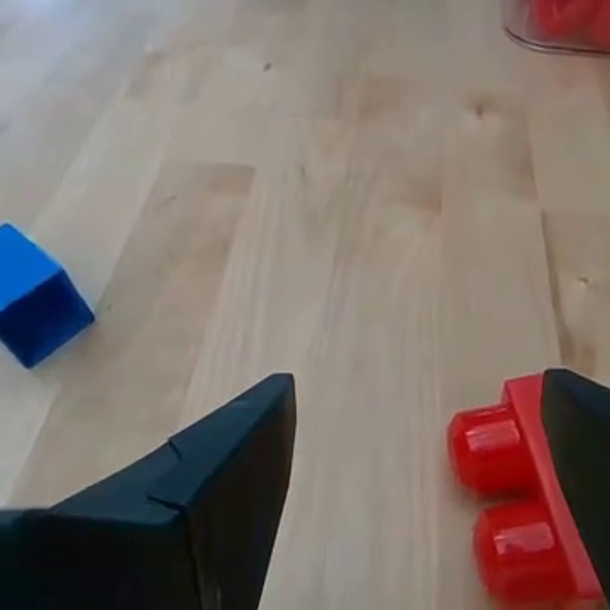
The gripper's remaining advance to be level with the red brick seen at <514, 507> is 0.032 m.
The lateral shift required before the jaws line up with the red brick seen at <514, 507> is 0.033 m to the right.
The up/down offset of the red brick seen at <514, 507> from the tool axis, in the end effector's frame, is 0.051 m down.
